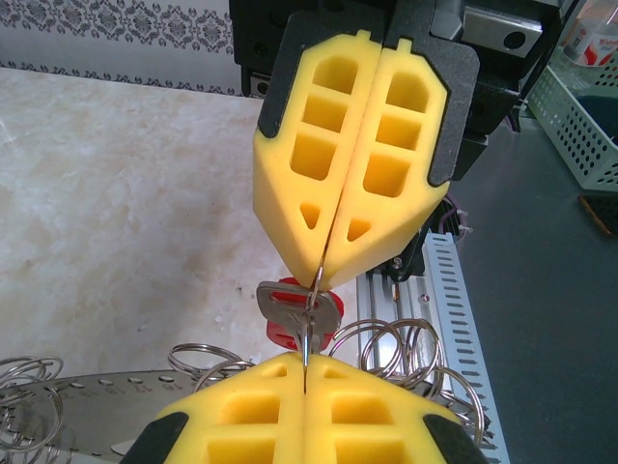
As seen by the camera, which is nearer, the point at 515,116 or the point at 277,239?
the point at 277,239

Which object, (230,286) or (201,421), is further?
(230,286)

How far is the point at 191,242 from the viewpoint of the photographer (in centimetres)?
44.5

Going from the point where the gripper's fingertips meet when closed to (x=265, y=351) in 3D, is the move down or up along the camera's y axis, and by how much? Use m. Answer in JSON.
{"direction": "down", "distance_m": 0.079}

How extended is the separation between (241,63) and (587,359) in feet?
1.486

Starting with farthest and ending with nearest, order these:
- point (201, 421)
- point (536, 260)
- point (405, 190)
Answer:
point (536, 260)
point (405, 190)
point (201, 421)

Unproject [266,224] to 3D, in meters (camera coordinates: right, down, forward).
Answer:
(-0.010, -0.003, 0.107)

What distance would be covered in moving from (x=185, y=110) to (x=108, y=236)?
0.271 m

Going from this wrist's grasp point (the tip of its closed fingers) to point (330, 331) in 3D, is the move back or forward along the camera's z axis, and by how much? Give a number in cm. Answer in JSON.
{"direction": "forward", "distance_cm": 1.8}

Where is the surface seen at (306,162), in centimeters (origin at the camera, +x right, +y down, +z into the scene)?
(0.1, -1.9, 10.0)

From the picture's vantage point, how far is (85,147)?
0.534 m

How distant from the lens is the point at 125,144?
1.794 ft

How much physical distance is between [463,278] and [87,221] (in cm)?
45.3

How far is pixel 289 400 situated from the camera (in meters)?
0.069

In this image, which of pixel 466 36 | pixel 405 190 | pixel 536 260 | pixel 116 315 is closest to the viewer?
pixel 405 190

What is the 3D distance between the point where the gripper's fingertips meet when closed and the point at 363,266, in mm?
31

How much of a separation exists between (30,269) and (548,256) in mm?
613

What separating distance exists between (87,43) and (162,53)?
0.445 ft

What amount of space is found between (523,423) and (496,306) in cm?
12.4

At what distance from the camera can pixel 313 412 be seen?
0.065m

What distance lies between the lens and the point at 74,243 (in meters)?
0.429

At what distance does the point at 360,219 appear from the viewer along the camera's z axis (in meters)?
0.092

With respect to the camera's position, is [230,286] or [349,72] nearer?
[349,72]

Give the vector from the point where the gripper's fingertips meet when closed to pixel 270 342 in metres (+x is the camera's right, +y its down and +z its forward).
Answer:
(-0.032, 0.072, 0.281)

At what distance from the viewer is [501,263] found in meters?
0.470

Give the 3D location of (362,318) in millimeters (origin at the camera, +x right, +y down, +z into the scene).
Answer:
(64, 88, 404)

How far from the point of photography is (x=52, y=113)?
577mm
